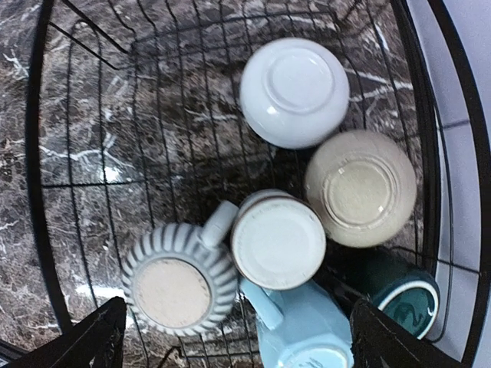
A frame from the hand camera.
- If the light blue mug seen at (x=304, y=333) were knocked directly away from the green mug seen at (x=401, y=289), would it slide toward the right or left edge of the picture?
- left
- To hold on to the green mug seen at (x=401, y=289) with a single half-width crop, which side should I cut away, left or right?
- left
